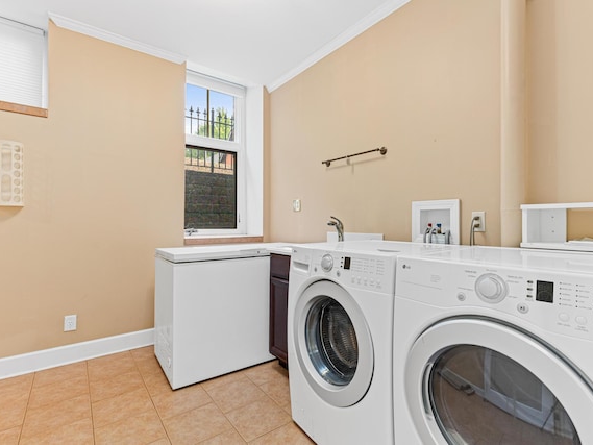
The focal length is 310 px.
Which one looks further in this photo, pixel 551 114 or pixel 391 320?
pixel 551 114

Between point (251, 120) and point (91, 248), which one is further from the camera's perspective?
point (251, 120)

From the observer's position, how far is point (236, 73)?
305cm

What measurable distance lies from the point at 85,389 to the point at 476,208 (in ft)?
8.20

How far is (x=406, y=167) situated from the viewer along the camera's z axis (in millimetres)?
1935

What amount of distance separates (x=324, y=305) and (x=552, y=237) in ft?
3.54

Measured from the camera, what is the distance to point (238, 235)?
3.38 meters

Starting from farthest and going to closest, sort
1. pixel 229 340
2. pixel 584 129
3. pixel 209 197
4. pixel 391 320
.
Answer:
1. pixel 209 197
2. pixel 229 340
3. pixel 584 129
4. pixel 391 320

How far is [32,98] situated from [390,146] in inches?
104

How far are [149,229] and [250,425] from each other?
1.75 meters

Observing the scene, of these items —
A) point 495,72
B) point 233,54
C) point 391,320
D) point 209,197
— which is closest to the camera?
point 391,320

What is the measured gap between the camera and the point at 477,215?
1596mm

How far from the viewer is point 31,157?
7.14ft

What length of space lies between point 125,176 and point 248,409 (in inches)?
77.4

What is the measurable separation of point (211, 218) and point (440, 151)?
90.1 inches

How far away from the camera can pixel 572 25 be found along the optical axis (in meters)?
1.31

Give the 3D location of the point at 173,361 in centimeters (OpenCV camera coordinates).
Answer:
(-73, 83, 186)

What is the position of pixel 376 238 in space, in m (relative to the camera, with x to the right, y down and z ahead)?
(0.55, 0.11, 2.10)

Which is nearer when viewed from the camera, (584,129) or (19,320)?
(584,129)

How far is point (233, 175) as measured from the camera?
3.42 meters

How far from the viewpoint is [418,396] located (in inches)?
37.7

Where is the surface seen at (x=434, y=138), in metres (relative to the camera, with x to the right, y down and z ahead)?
(0.81, -0.50, 1.80)

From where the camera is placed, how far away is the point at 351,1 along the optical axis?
201 cm
